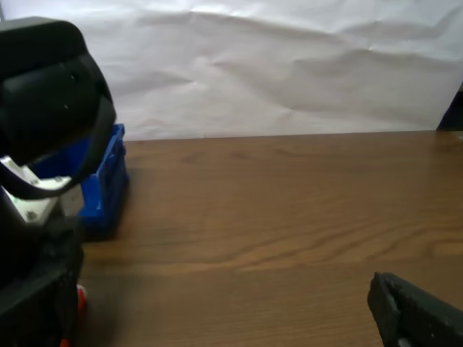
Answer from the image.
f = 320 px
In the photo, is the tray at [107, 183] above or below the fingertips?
Above
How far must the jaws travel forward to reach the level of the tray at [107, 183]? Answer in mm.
243 mm
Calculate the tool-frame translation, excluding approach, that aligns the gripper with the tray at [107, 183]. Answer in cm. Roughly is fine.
Left: 14 cm, down: 11 cm
